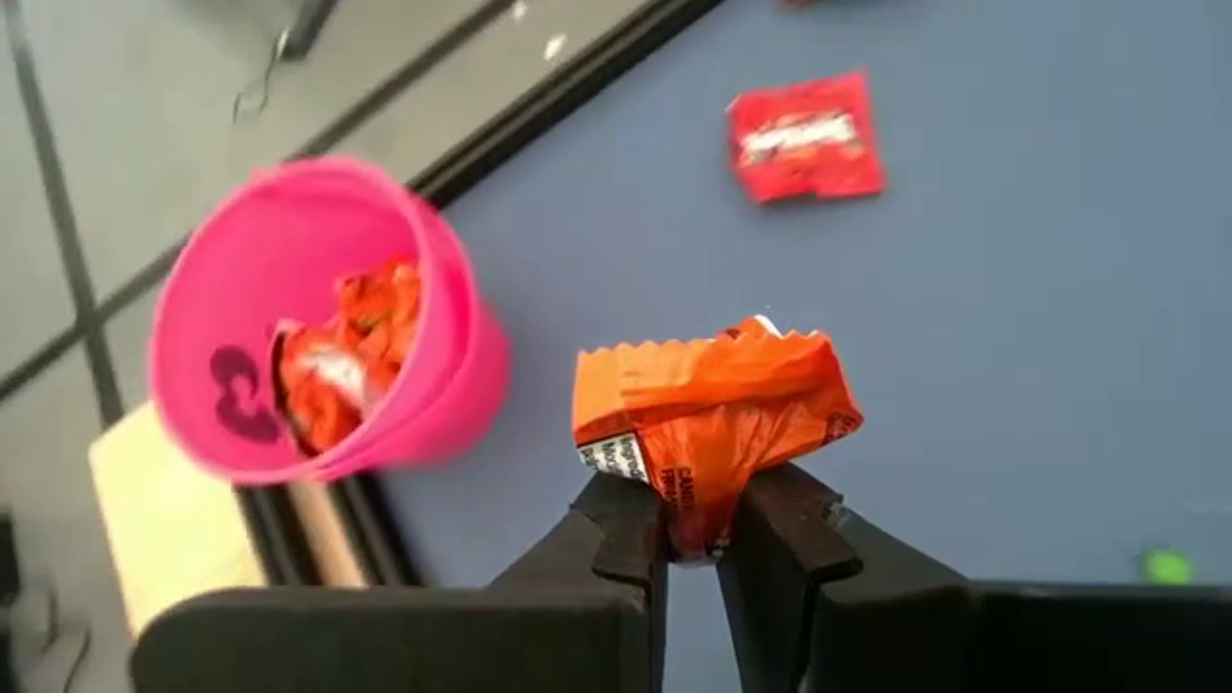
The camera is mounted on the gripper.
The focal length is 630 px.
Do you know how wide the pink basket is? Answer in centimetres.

15.2

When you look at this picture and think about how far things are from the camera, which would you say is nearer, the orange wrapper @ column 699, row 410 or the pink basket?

orange wrapper

